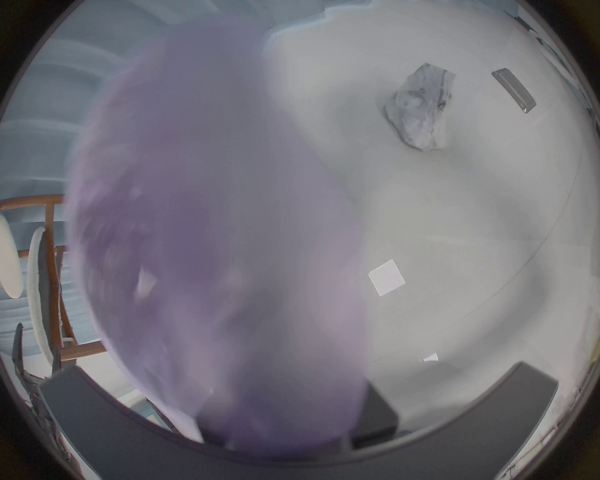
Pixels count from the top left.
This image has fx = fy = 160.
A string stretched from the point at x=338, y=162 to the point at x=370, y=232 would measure 0.096 metres.
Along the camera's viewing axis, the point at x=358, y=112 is 0.186 metres out.
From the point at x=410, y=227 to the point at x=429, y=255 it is 0.042 metres.
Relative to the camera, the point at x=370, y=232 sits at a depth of 0.179 metres.
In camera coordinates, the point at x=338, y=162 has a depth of 0.190 metres.
